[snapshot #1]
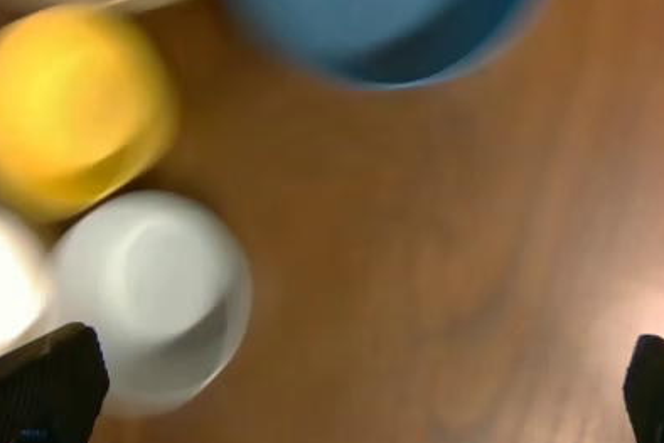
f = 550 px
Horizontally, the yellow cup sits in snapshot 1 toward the left.
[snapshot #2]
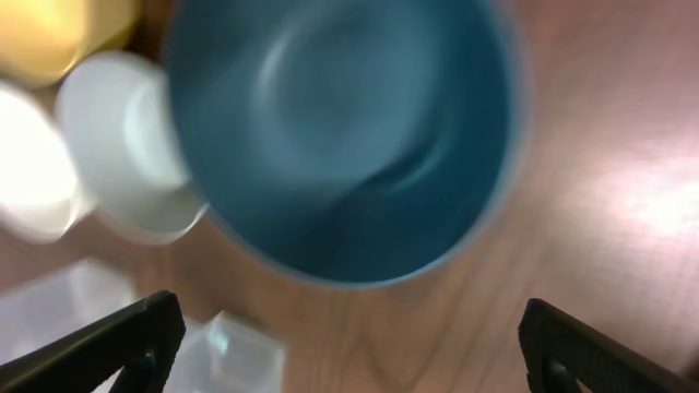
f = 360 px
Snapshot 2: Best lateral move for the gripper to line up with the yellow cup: left.
